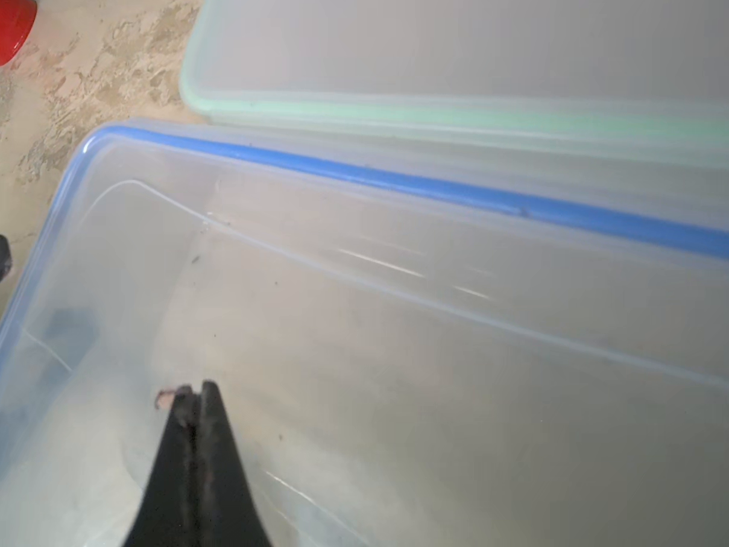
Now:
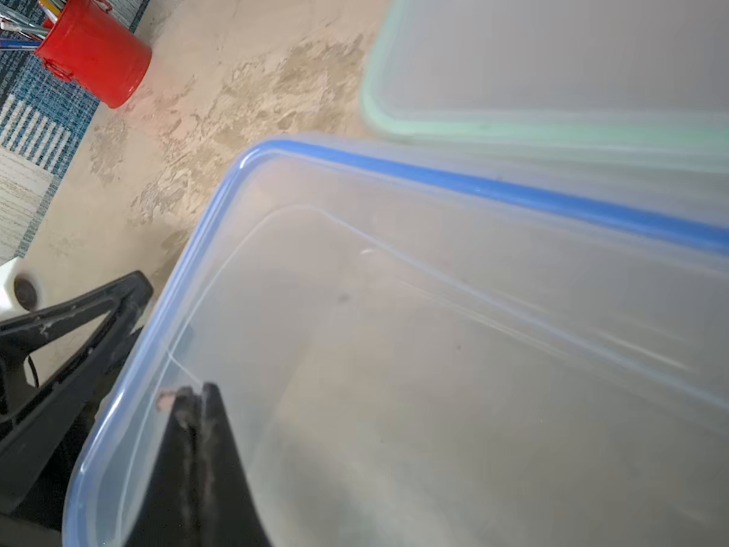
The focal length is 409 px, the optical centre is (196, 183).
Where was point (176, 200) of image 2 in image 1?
[62, 157]
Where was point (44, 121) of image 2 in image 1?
out of view
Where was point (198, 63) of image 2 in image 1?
[82, 20]
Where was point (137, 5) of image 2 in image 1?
out of view
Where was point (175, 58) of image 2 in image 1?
[60, 14]
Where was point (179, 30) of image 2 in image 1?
out of view
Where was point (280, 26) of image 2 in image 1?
out of view
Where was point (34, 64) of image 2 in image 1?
out of view
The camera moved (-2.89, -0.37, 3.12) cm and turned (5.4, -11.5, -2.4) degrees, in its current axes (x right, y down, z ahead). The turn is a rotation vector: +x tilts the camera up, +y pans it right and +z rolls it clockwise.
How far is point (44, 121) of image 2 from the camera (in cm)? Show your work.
Same point in image 1: out of view, so can't triangulate
Depth ≈ 65.4 cm
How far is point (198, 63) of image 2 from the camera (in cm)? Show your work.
Same point in image 1: (82, 20)
Lens distortion: small, but non-square pixels can throw off triangulation
Depth ≈ 44.3 cm
